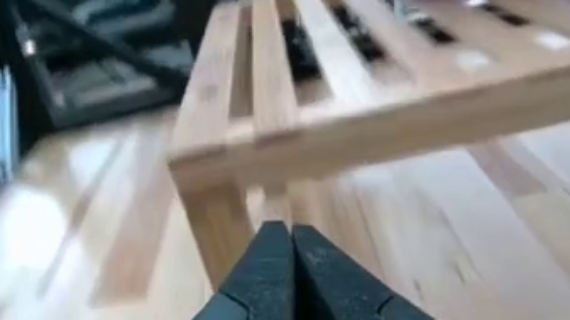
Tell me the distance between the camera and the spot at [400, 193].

around 44.8 centimetres

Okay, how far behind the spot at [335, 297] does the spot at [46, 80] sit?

around 73.7 centimetres

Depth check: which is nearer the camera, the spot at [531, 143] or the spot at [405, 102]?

the spot at [405, 102]

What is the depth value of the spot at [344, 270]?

around 8.4 centimetres

